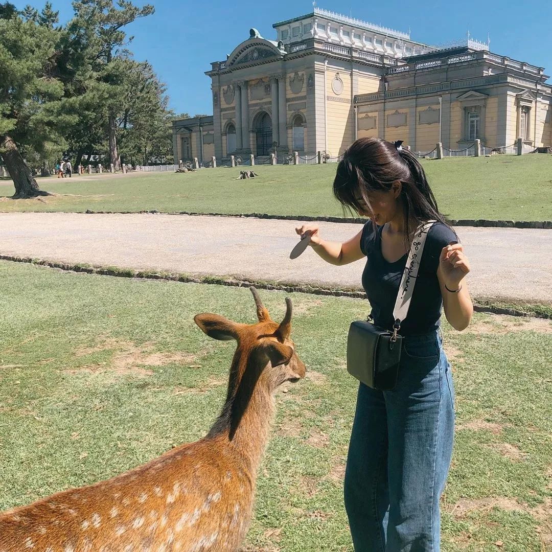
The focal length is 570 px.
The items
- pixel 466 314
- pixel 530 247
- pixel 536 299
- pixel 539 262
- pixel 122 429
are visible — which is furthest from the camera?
pixel 530 247

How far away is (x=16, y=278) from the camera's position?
951cm

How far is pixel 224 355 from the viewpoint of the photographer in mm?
5512

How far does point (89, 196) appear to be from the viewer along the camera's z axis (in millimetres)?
30766

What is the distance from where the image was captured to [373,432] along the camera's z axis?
2.61 metres

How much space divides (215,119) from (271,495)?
240 feet

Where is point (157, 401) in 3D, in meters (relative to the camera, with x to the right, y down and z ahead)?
(-0.93, 0.99, 4.53)

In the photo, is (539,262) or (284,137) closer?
(539,262)

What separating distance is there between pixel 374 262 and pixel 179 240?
1113 cm

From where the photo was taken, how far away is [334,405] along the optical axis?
4.41 meters

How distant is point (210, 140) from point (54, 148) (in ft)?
163

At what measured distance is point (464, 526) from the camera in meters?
2.98

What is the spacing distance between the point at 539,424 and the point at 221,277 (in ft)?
18.7

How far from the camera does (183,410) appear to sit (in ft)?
14.4

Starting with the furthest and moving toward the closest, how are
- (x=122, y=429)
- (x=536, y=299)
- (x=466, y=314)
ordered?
(x=536, y=299) → (x=122, y=429) → (x=466, y=314)

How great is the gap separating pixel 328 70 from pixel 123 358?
62.9 m

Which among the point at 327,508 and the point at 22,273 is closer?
the point at 327,508

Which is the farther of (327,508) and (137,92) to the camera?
(137,92)

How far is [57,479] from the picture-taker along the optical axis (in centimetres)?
347

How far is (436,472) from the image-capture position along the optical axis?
2.44 meters

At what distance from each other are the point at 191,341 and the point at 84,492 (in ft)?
12.3

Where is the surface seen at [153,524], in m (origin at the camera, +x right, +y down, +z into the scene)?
(-0.47, 0.95, 2.20)

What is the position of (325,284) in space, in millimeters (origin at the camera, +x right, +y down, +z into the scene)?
(715, 121, 8234)
